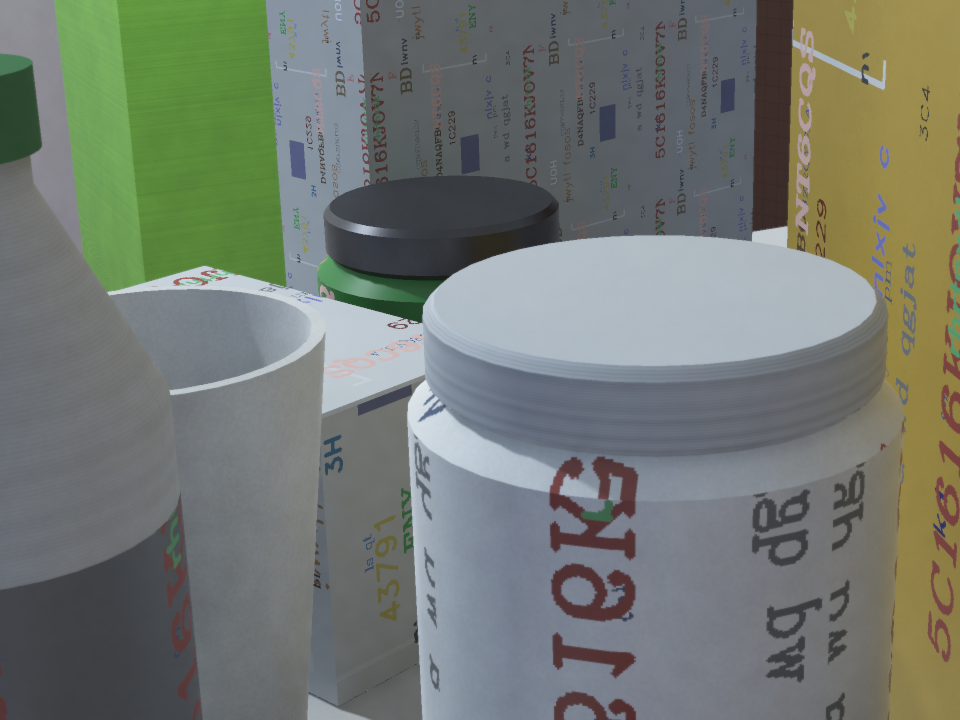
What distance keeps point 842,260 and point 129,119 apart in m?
1.588

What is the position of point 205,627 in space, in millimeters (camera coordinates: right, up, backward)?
(-58, -56, -364)

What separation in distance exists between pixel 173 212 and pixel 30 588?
5.701ft

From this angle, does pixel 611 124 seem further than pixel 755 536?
Yes

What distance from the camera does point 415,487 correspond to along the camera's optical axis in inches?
11.74

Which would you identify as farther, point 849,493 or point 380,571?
point 380,571

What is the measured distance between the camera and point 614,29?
63.9 centimetres

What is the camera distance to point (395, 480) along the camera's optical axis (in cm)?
43.3

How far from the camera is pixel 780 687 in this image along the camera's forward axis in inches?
10.95

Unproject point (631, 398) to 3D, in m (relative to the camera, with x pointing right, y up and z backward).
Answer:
(0.023, -0.006, -0.262)

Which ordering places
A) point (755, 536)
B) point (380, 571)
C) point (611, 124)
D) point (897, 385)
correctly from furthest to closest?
1. point (611, 124)
2. point (380, 571)
3. point (897, 385)
4. point (755, 536)

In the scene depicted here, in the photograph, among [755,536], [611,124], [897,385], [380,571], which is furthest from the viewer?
[611,124]

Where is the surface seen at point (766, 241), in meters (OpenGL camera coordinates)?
(0.138, 0.057, -0.832)

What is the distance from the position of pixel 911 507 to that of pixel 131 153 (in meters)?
1.641

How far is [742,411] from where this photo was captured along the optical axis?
26.4cm

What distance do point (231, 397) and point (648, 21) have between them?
0.351 meters

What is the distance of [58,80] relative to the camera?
3.267 meters

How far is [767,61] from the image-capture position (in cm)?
339.7

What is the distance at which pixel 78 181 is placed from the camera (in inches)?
88.24

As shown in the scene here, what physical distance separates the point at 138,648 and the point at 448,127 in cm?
34.5

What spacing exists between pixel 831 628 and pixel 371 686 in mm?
187

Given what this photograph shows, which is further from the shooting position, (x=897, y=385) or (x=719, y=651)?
(x=897, y=385)

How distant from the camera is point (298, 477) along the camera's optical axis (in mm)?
370
